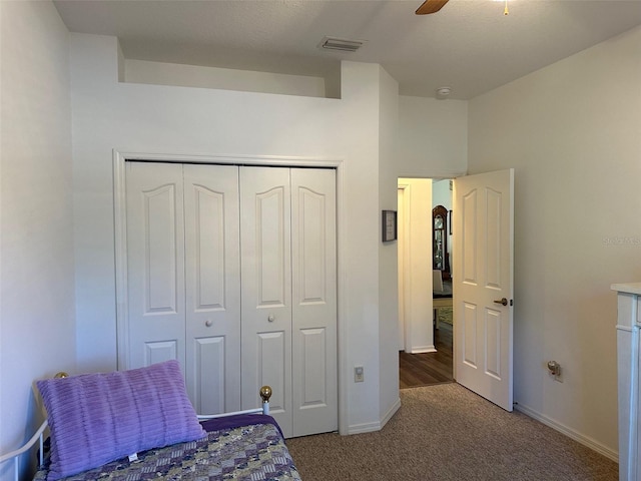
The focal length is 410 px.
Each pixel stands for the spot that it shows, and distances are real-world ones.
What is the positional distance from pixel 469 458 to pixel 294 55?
2990 mm

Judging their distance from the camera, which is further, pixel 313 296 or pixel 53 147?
pixel 313 296

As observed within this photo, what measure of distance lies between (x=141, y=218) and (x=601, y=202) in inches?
120

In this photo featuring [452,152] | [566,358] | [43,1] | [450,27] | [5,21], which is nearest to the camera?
[5,21]

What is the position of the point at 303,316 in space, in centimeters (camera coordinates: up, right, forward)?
(-56, -12, 305)

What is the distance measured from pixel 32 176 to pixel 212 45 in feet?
4.76

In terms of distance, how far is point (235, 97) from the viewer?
2850mm

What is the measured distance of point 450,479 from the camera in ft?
8.23

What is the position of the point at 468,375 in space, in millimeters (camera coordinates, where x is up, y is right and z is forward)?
(-1268, 1390, 3893)

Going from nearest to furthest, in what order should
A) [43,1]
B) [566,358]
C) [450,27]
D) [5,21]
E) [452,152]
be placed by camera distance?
[5,21] → [43,1] → [450,27] → [566,358] → [452,152]

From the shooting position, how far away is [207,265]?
285 centimetres

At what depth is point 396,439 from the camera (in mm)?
2994

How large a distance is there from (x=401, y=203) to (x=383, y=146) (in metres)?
1.96

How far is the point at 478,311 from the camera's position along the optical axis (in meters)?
3.74

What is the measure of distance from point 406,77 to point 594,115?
137 centimetres

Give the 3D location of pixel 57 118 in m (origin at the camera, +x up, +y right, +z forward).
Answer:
(0.67, -1.46, 2.29)

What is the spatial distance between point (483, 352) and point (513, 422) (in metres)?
0.62

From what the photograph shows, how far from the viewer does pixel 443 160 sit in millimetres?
3936

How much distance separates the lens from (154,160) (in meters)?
2.72

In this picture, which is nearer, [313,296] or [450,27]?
[450,27]

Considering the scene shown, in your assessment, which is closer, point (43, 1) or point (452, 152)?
point (43, 1)

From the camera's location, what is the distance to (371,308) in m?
3.12

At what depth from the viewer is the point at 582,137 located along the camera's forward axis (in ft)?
9.50
